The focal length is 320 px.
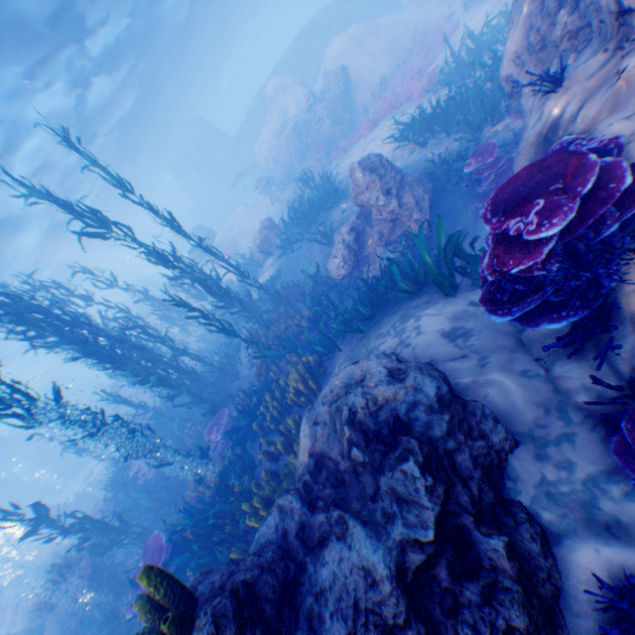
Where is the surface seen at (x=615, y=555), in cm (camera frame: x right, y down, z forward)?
(228, 182, 243)

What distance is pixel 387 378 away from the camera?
4.12 m

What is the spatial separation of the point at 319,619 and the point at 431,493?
1499 mm

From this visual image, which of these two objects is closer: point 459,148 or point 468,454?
point 468,454

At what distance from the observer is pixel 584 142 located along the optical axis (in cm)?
342

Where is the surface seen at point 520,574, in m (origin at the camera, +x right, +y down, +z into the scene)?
(1.53, 1.94, 2.40)

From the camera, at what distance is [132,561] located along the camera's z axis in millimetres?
10492

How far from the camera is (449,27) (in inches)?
623

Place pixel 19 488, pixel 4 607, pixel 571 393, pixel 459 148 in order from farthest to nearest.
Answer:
pixel 19 488 → pixel 4 607 → pixel 459 148 → pixel 571 393

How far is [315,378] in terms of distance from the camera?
761cm

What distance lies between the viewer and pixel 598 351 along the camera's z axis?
111 inches

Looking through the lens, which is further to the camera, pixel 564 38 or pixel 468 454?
pixel 564 38

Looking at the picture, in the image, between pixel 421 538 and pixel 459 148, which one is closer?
pixel 421 538

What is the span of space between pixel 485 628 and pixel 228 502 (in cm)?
497

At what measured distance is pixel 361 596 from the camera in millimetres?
2760

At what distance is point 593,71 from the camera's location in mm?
4043

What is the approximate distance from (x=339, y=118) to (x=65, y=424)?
20026 mm

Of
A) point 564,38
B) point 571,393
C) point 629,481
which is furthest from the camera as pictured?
point 564,38

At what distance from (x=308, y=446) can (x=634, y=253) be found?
416 cm

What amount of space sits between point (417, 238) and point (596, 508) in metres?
4.11

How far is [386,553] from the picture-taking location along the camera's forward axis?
110 inches

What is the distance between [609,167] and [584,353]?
175cm

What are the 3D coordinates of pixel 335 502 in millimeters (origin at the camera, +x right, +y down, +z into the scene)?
(208, 2101, 3605)
